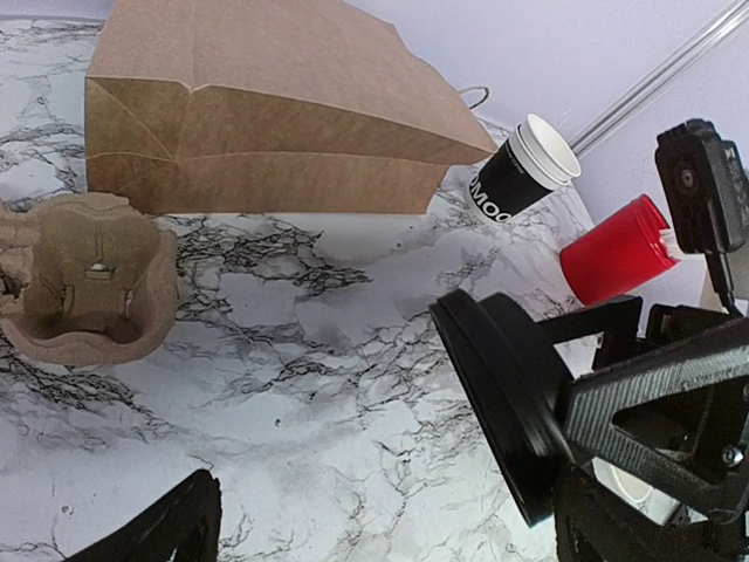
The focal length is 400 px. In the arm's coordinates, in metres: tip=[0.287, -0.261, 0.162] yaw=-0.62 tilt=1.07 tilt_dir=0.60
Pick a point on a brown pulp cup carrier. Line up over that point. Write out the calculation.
Brown pulp cup carrier: pixel (87, 264)
Spot straight below the gripper: (251, 492)
Gap right in the picture ≈ -0.131 m
Gap up in the picture ≈ 0.119 m
Picture right, in the arm's axes = (cos(yaw), sin(yaw)) = (cos(-0.62), sin(-0.62)) = (0.814, -0.581)
Picture up, in the arm's axes = (-sin(yaw), cos(yaw)) = (0.581, 0.814)
Move = gap right · picture right + gap up · picture up = -0.131 · (0.814, -0.581) + 0.119 · (0.581, 0.814) = (-0.037, 0.173) m
Goal = tip + move = (0.287, -0.261) + (-0.037, 0.173) = (0.250, -0.088) m
Length of the move = √((-0.037)² + 0.173²) = 0.177 m
Lined up to begin with (within 0.02 m)? 0.177 ≥ 0.02, so no
